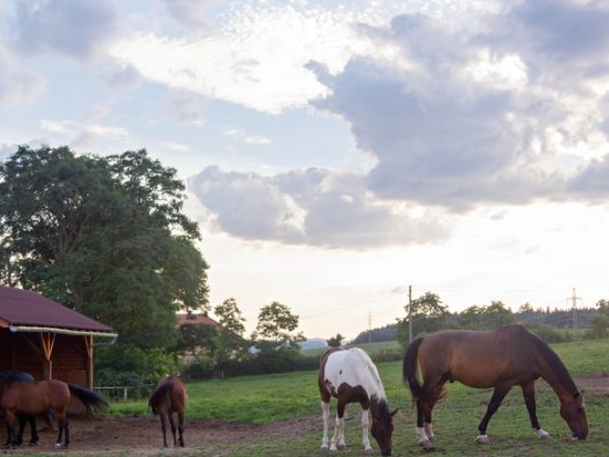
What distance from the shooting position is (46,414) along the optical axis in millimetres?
16158

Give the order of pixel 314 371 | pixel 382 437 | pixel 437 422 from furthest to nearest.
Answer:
pixel 314 371
pixel 437 422
pixel 382 437

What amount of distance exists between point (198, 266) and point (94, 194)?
5.86 m

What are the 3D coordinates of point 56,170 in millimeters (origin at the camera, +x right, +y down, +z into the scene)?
(-10571, -2470, 33130)

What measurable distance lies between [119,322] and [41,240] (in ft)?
17.7

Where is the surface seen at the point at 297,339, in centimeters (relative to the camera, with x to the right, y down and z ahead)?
(-42, 671, 4789)

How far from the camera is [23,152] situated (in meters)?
34.5

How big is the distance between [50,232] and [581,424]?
27617mm

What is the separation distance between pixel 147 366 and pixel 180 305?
5.01 m

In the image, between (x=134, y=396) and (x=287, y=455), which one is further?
(x=134, y=396)

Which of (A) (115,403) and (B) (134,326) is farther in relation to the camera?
(B) (134,326)

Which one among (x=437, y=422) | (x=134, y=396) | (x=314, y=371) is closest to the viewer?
(x=437, y=422)

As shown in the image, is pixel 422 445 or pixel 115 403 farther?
pixel 115 403

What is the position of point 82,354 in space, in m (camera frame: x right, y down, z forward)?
(-6.50, 3.69, 22.56)

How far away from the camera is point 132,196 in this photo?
35.7 meters

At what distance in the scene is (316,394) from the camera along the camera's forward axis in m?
25.2

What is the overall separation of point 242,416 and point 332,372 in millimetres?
8594

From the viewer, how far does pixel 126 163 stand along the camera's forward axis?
3593 cm

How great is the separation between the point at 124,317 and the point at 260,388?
21.6 ft

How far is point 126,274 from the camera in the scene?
31.8 metres

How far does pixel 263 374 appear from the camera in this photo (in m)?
45.3

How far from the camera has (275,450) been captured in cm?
1241

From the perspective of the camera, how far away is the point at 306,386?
102 ft
